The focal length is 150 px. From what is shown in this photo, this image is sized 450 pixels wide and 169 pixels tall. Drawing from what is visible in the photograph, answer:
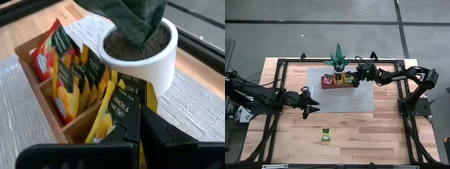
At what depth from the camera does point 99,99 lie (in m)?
0.161

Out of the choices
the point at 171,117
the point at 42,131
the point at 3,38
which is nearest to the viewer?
the point at 171,117

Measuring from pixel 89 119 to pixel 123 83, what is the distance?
0.181 feet

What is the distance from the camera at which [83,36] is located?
1.089 feet

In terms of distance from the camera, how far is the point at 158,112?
18.7 cm

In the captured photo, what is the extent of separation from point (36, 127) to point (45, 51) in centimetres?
10.7

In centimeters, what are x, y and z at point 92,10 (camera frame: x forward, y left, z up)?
(13.3, 1.7, 6.4)

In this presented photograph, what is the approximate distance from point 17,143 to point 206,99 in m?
0.251

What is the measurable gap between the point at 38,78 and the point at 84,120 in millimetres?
112

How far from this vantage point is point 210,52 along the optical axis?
20.6cm

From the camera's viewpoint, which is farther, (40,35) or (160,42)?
(40,35)

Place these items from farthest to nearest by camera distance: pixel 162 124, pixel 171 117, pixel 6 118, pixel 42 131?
pixel 6 118, pixel 42 131, pixel 171 117, pixel 162 124

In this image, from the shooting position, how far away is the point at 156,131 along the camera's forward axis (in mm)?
65

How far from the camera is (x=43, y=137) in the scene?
205 mm

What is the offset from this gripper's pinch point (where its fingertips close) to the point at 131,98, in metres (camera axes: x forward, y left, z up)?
(0.015, 0.005, 0.008)

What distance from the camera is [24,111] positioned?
24.0 cm

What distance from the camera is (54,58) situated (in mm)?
188

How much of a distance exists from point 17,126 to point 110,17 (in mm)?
201

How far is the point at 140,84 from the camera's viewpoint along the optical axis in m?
0.120

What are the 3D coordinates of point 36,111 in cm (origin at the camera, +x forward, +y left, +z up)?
(23.5, 11.2, -4.0)

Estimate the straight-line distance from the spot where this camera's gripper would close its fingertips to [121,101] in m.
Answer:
0.024

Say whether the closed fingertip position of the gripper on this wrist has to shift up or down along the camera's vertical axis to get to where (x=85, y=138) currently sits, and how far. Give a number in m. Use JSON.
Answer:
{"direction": "down", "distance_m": 0.039}

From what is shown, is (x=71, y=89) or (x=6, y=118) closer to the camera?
(x=71, y=89)

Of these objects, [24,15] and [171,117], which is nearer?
[171,117]

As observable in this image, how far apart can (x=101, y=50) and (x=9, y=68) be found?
0.241 meters

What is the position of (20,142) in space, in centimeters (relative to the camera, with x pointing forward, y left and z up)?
(20.9, 11.9, -7.6)

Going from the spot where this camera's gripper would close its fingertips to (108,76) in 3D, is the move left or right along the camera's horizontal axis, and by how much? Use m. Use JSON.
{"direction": "left", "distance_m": 0.025}
